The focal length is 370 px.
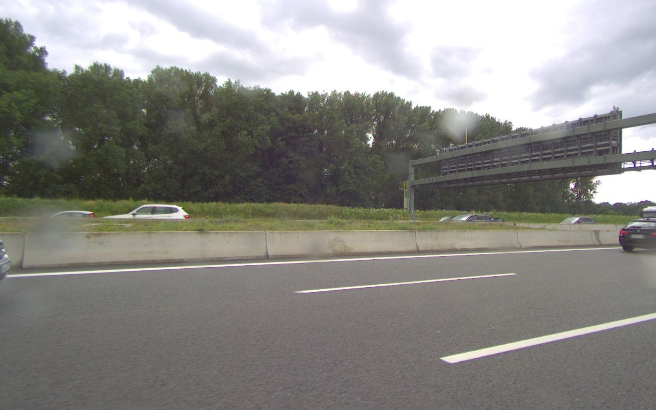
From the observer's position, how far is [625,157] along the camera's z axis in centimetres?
3187

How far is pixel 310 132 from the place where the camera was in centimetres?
7858

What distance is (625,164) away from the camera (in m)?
32.8

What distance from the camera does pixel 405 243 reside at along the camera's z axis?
555 inches

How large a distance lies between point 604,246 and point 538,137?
88.2 ft

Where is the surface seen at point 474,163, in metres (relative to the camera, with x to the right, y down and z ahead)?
(18.64, -5.03, 47.35)

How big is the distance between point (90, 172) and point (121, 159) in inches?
319

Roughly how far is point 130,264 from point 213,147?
62.9 m

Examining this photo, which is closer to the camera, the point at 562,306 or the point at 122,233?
the point at 562,306

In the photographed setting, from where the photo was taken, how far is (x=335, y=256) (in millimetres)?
11425

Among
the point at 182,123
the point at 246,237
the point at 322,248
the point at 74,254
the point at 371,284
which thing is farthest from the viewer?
the point at 182,123

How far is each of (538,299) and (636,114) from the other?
113ft

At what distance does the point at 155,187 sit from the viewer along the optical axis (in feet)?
215

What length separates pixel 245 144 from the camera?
7145cm

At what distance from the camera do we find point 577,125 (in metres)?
34.4

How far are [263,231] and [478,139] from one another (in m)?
41.9

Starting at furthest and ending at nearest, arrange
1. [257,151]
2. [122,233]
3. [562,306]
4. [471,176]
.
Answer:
1. [257,151]
2. [471,176]
3. [122,233]
4. [562,306]

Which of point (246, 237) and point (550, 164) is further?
point (550, 164)

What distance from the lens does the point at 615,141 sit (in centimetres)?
3460

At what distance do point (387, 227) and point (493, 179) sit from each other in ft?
116

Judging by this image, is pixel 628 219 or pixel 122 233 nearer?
pixel 122 233

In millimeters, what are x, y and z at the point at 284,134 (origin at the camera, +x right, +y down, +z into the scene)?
(-9167, -14222, 78824)

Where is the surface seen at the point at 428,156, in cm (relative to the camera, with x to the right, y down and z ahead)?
(1441, -660, 5317)
